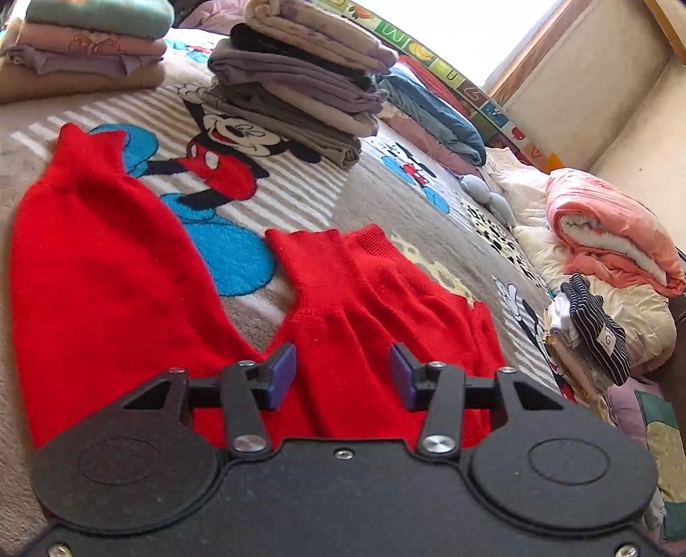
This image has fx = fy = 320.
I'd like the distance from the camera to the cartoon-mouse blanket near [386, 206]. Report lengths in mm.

439 millimeters

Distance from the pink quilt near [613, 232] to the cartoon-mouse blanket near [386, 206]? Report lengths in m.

0.819 meters

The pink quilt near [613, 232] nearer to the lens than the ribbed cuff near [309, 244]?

no

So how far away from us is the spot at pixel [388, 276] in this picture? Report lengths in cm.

28.7 centimeters

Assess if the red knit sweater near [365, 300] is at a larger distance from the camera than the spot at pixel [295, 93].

no

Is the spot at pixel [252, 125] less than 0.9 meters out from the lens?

yes

